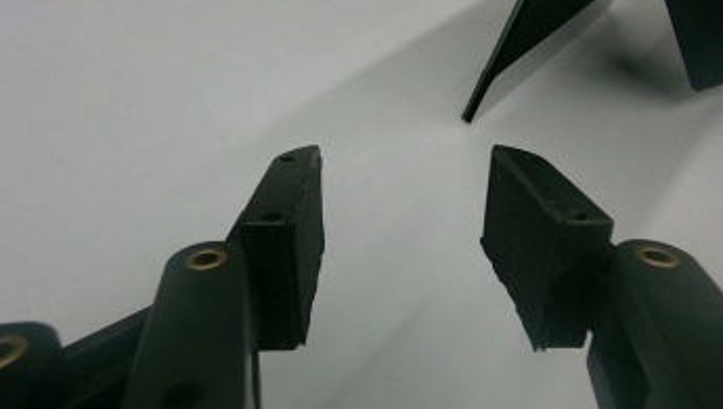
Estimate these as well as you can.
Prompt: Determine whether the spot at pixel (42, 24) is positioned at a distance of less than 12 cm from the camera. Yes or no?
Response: No

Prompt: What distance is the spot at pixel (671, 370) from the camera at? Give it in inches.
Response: Around 2.1 in

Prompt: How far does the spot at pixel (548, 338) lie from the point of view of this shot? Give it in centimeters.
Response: Around 8.3 cm

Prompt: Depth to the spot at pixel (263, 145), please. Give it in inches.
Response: Around 7.6 in

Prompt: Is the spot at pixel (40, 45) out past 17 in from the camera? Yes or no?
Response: No

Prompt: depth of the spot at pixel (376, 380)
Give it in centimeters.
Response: Around 13.9 cm

